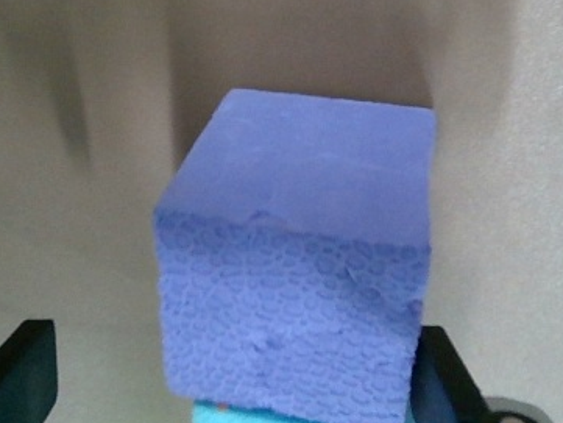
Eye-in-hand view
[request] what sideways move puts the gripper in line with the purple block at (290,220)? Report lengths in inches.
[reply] right: 0.6 in
